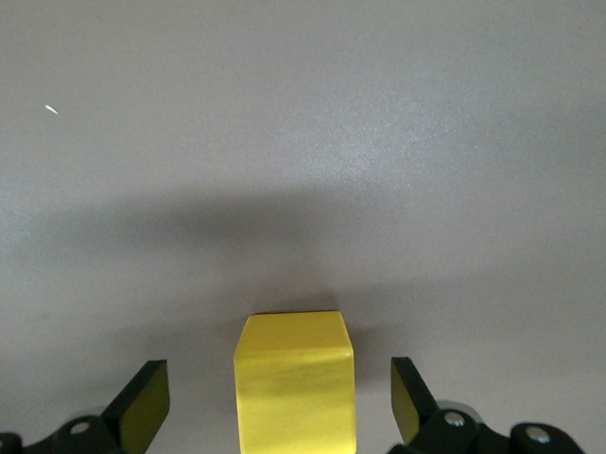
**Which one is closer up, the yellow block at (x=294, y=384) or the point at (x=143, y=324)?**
yellow block at (x=294, y=384)

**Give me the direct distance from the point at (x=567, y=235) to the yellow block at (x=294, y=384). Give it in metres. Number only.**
0.161

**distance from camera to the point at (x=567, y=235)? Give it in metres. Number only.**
0.198

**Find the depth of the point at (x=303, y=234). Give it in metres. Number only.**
0.198

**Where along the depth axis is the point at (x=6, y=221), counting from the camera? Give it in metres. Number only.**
0.198

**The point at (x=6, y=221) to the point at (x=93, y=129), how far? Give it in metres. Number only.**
0.068

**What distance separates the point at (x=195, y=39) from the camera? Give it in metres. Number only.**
0.189

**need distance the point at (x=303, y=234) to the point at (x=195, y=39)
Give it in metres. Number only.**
0.112

